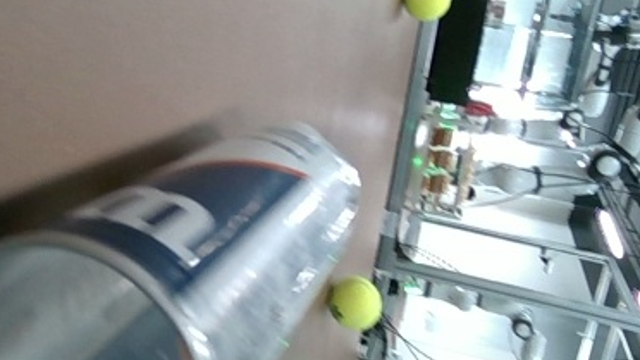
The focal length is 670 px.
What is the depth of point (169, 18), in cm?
25.5
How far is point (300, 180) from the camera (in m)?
0.256
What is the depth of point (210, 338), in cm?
16.5
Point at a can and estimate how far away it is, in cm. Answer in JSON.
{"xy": [133, 322], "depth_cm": 16.8}
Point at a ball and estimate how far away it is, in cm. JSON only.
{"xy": [355, 297], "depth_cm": 86.5}
